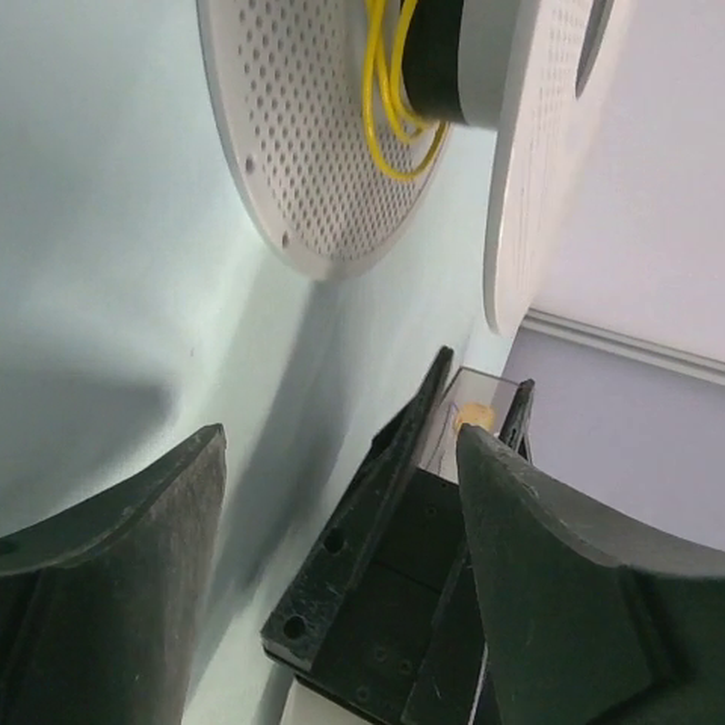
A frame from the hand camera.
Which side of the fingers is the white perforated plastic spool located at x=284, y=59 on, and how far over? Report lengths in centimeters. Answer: 1.3 cm to the left
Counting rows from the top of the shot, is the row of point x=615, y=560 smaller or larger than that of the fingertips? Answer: larger
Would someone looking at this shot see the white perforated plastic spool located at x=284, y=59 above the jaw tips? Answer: yes
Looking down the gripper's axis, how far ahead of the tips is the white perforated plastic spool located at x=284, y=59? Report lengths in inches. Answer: 2.7 in
